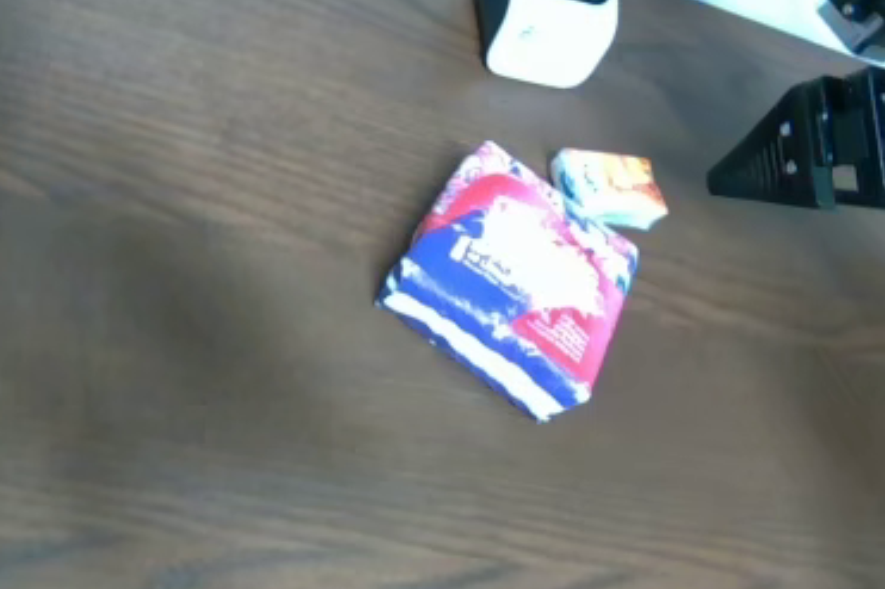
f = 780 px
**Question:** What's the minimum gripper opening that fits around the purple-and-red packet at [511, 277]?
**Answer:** about 13.1 cm

